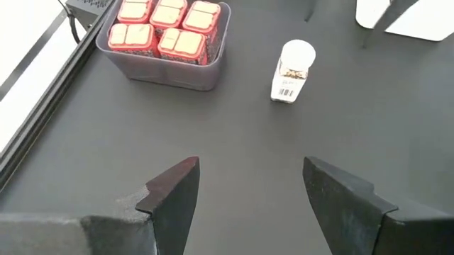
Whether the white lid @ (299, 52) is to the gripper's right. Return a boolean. True
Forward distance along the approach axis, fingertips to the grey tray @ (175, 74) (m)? Roughly 0.286 metres.
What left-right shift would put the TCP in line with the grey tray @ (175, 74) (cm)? Left 9.8 centimetres.
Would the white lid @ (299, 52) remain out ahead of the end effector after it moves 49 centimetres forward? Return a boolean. False
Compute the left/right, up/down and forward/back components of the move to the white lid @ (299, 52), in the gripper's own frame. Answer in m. Right 0.085 metres, then up 0.049 metres, then forward 0.235 metres.
